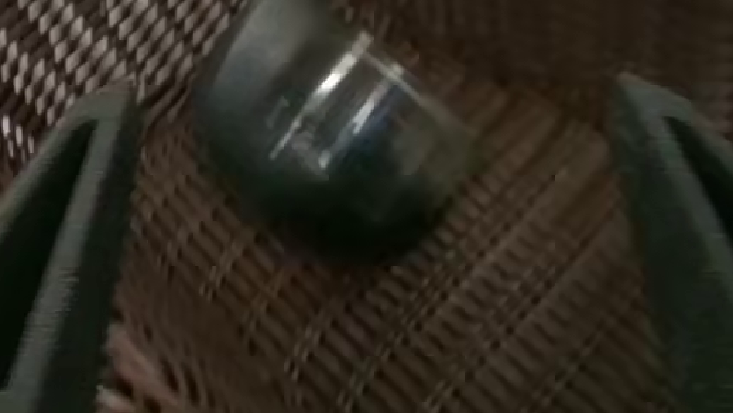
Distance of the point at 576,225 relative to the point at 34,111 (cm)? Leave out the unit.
18.1
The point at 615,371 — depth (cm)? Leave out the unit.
25.2
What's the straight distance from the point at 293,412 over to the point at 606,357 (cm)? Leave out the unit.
8.7
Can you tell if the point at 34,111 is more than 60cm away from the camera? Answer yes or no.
No.
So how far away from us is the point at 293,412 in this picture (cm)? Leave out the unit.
25.9
